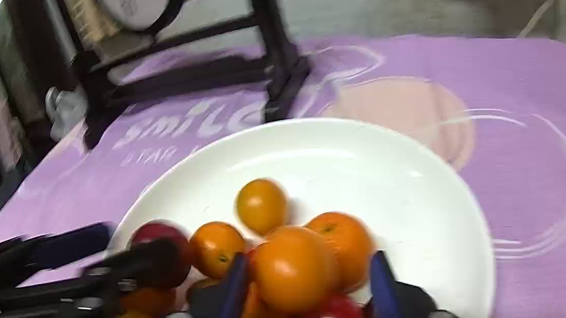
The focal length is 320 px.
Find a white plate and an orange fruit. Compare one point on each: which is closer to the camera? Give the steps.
White plate: pixel (422, 214), depth ≈ 19.3 cm
Orange fruit: pixel (297, 270), depth ≈ 12.3 cm
Comparison: 12.3 < 19.3
Closer: orange fruit
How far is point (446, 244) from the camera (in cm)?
17.0
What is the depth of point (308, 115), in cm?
32.6
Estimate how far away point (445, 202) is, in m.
0.182
